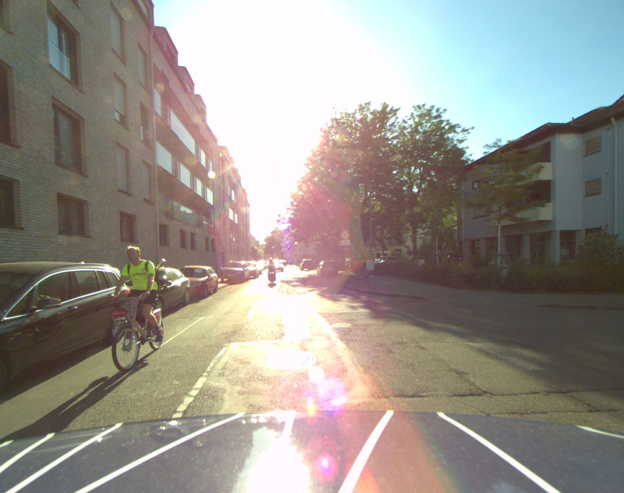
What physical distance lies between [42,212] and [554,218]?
27697 mm

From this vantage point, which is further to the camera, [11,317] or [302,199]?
[302,199]

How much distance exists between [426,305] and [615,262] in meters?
7.45

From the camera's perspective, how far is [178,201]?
77.6 ft

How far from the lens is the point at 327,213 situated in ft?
95.4

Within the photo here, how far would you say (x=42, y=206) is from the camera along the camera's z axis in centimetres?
785

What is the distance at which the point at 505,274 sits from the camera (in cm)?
1164

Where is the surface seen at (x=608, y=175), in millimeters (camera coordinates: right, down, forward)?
(18703, -4422, 20194)

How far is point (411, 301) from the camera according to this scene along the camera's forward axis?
10.2 meters

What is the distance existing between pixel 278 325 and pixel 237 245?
34.5 meters

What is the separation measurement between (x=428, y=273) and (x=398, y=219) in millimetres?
13449

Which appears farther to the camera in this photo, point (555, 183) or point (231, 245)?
point (231, 245)

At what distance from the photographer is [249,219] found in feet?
199

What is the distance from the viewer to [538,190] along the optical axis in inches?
943

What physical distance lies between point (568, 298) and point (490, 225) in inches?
750

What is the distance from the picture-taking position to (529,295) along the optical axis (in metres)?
10.4

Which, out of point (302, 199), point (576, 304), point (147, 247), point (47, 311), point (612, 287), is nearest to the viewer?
point (47, 311)

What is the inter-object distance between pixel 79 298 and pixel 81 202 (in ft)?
20.9

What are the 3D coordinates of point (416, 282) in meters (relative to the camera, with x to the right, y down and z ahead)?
(5.39, 1.95, 15.52)

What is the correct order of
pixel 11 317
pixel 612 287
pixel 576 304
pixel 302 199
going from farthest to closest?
pixel 302 199 > pixel 612 287 > pixel 576 304 > pixel 11 317

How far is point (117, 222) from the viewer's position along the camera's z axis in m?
11.5

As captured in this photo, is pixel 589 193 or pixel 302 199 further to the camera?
pixel 302 199

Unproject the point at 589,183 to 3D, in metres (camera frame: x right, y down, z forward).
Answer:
(18.53, -4.15, 21.27)
